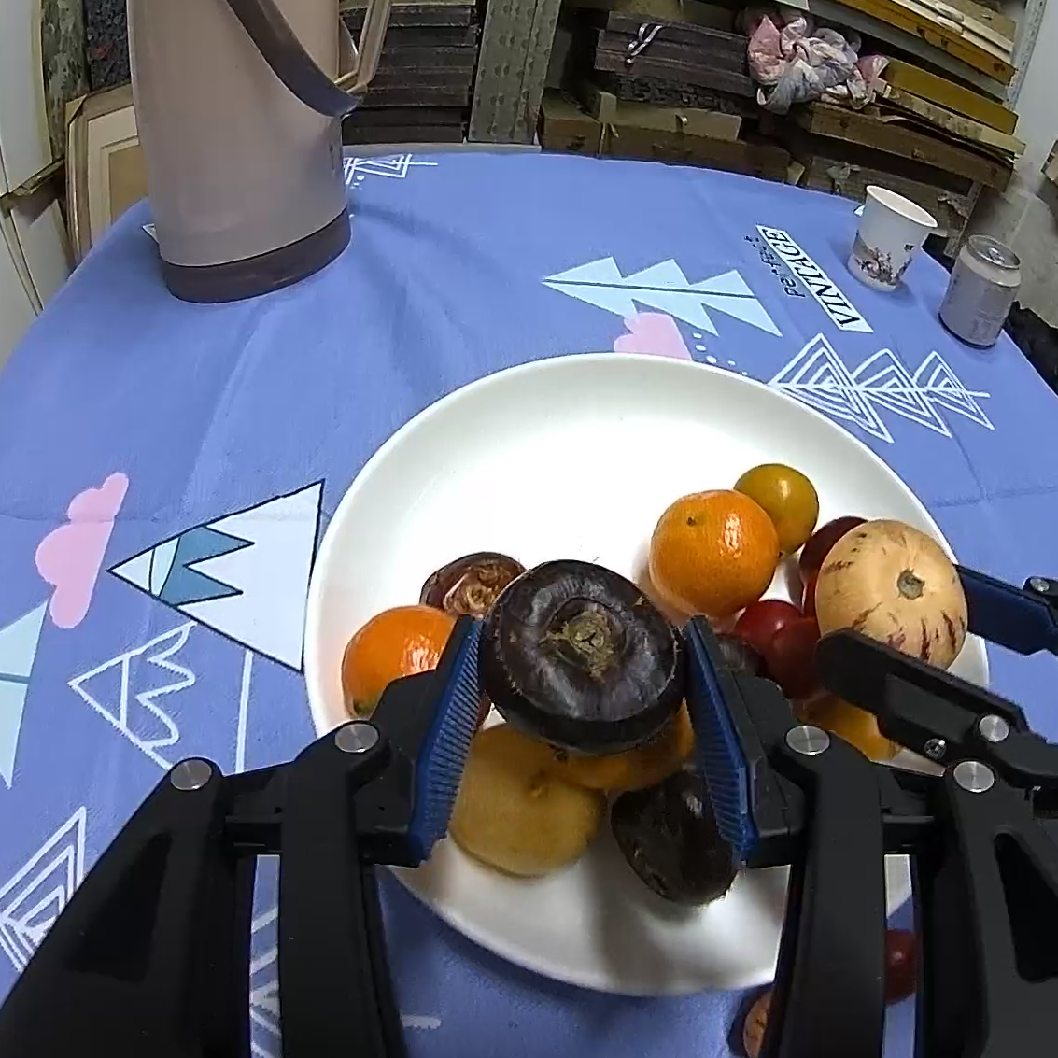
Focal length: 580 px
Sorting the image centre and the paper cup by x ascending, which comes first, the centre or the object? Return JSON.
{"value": "the centre"}
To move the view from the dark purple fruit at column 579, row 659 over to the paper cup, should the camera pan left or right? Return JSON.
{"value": "right"}
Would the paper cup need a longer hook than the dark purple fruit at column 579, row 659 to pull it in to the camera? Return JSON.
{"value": "yes"}
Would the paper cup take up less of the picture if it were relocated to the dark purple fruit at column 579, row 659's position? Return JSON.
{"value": "no"}
